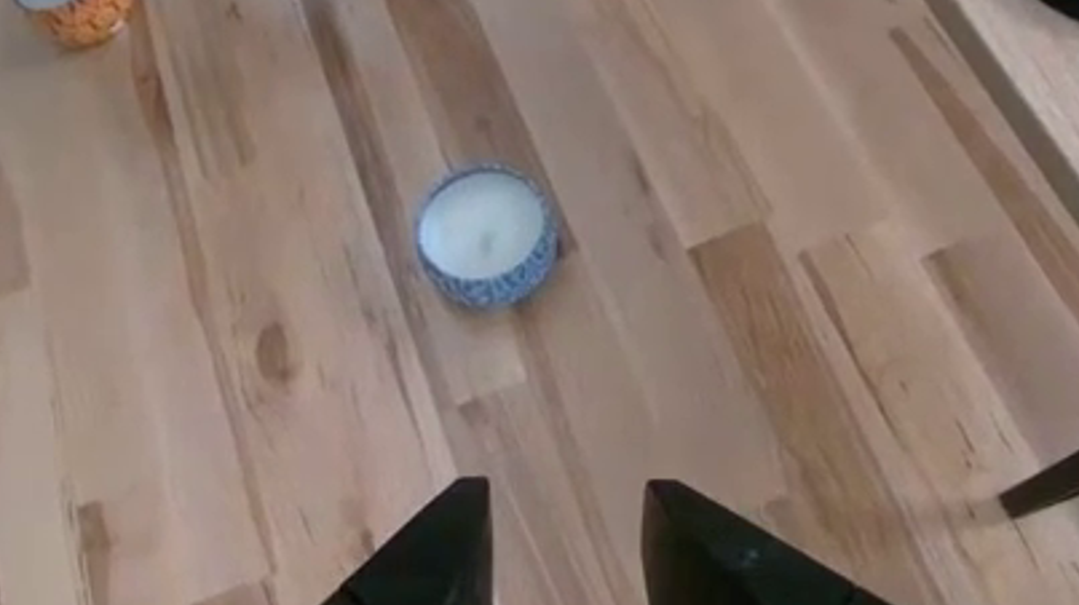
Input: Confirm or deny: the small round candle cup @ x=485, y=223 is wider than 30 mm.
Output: Yes.
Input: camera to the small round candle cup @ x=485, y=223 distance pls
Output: 38.8 cm.
